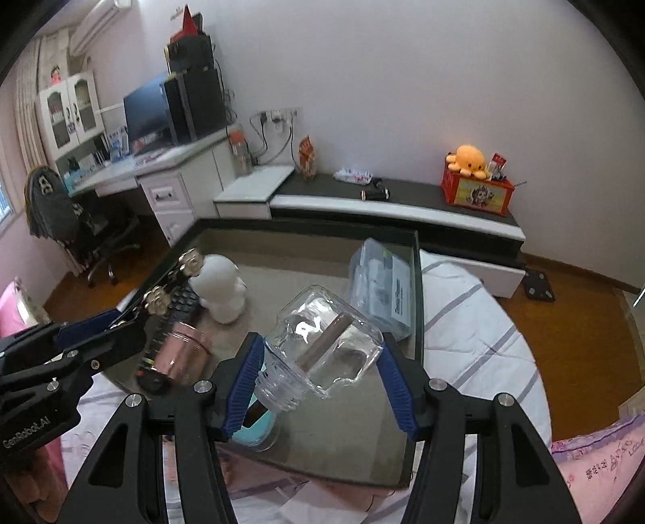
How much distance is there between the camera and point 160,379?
0.164 meters

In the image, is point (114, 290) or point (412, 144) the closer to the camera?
point (412, 144)

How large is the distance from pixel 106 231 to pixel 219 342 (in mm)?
1789

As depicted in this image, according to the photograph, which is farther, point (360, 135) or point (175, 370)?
point (360, 135)

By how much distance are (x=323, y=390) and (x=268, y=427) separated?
88 mm

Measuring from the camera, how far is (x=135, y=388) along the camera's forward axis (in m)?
0.175

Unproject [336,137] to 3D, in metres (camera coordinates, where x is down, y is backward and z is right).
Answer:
(-0.713, -1.133, 0.090)

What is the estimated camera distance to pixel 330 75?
2.951 feet

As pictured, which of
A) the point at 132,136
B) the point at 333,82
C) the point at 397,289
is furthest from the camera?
the point at 132,136

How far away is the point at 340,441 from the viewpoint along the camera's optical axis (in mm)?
161

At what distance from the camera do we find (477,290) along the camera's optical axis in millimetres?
254

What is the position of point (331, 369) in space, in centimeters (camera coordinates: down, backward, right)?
(3.6, -9.2, 0.5)

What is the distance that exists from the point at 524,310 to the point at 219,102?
197.6 cm

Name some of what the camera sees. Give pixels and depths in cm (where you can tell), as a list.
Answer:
- rose-gold cup (182, 355): 18.2 cm
- clear glass jar (327, 347)

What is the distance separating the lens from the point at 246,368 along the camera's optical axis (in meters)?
0.089

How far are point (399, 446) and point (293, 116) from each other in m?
1.358

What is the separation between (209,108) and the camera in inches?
37.22

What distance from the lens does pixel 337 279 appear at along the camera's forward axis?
0.283m
